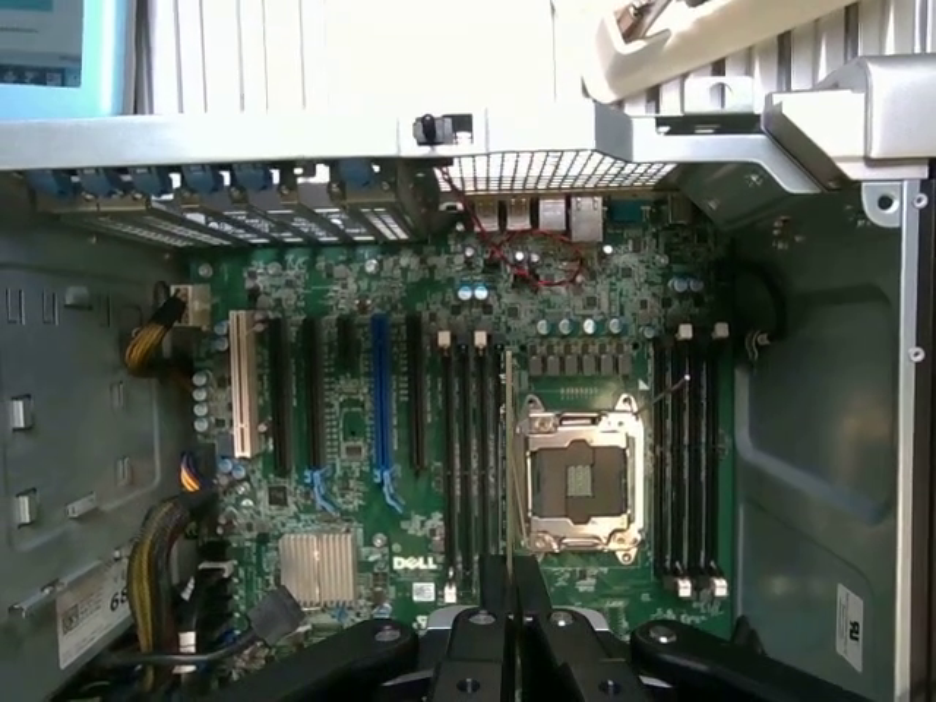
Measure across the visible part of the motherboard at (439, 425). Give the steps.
Real span: about 32.0 cm
Opposite edges: (198, 435), (731, 414)
Span in the image = sqrt((731 - 198)^2 + (435 - 414)^2) = 533 px
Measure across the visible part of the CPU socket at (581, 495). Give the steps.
Real span: about 8.2 cm
Opposite edges: (581, 413), (581, 549)
Span in the image = 549 - 413 = 136 px
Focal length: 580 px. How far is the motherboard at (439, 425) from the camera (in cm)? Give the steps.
Depth = focal length * real span / span in the image = 580 * 32.0 / 533 = 34.8 cm
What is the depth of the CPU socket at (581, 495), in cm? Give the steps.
Depth = focal length * real span / span in the image = 580 * 8.2 / 136 = 35.0 cm
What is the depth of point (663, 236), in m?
0.337
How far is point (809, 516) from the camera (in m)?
0.264
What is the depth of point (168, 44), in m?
0.355
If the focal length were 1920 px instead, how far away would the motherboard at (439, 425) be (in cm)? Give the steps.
Depth = focal length * real span / span in the image = 1920 * 32.0 / 533 = 115.3 cm
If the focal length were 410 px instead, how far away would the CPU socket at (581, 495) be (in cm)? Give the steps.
Depth = focal length * real span / span in the image = 410 * 8.2 / 136 = 24.7 cm
